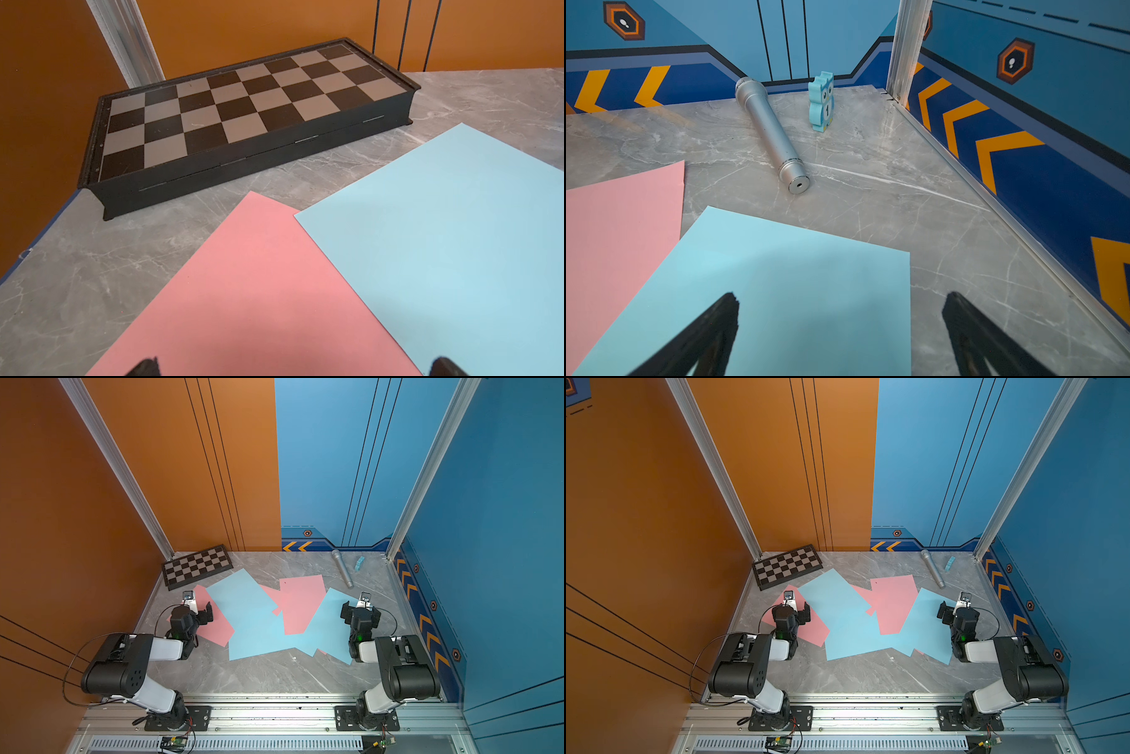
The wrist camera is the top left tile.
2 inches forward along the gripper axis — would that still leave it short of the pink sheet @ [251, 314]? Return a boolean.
true
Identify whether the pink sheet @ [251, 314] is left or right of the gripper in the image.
left
